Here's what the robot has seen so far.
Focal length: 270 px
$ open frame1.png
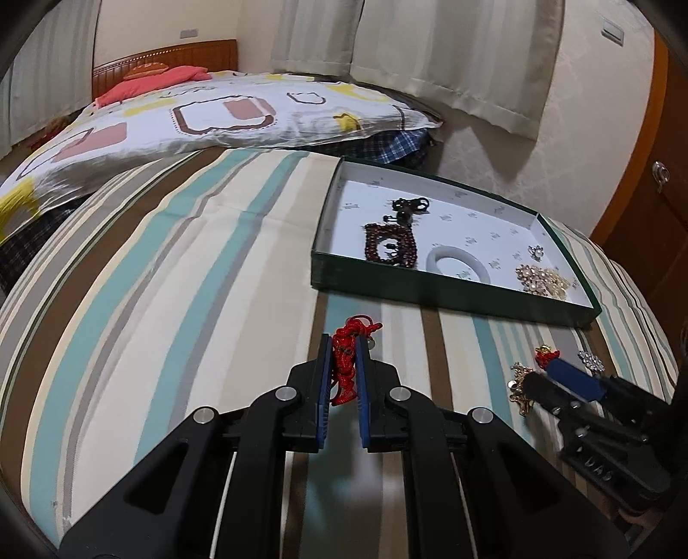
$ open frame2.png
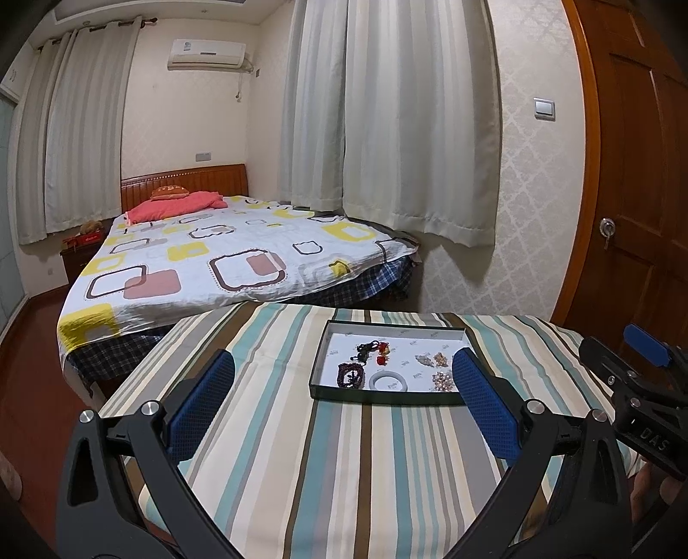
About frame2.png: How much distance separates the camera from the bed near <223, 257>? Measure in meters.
It's roughly 0.901 m from the lens.
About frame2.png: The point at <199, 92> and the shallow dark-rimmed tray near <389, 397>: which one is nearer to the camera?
The closer one is the shallow dark-rimmed tray near <389, 397>.
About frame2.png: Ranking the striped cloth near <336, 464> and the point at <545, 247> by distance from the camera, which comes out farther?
The point at <545, 247> is farther.
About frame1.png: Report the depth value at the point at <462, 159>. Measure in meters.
Around 0.900 m.
